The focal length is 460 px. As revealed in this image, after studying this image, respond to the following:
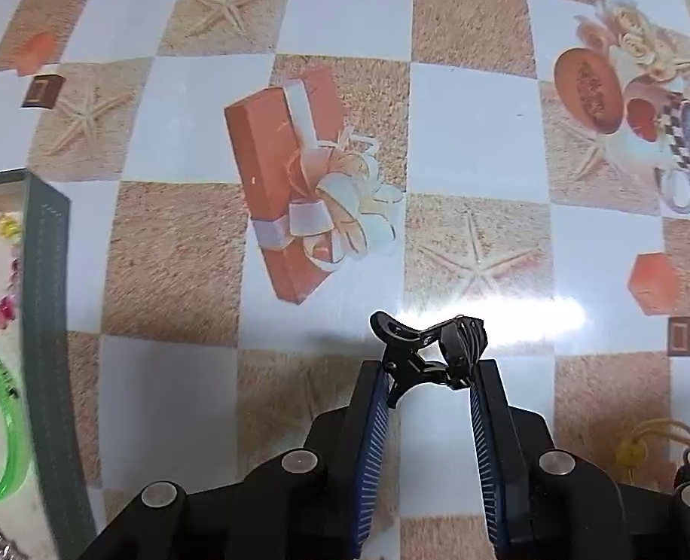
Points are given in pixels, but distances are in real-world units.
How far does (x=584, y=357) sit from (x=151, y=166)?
20.7 centimetres

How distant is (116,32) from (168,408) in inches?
7.47

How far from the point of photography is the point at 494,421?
93 millimetres

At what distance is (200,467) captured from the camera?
17.2 centimetres

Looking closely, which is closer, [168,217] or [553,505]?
[553,505]

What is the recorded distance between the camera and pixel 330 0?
0.677ft

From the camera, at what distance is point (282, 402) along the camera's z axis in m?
0.176

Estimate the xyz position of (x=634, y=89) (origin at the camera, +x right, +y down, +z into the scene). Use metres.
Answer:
(0.154, -0.104, 0.201)

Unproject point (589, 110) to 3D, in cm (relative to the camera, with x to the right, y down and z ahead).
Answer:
(11.9, -8.5, 19.7)

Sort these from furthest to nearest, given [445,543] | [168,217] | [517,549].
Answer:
[168,217]
[445,543]
[517,549]

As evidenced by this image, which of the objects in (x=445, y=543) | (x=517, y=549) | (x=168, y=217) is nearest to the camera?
(x=517, y=549)

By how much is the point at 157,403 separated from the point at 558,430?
16.6cm

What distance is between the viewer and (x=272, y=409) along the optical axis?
0.176m

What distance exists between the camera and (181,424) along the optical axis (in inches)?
6.86

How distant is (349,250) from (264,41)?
0.112 m

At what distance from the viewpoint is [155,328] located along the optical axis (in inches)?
7.09

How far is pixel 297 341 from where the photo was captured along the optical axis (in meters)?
0.180

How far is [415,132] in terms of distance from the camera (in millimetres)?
194

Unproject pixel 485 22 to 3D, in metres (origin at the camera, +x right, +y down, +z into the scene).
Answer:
(0.068, -0.133, 0.205)

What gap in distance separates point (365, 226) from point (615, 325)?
0.388 feet

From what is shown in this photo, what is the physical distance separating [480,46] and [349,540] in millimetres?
218

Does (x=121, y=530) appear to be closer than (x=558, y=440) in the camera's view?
Yes

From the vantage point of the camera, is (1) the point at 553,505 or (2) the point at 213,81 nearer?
(1) the point at 553,505
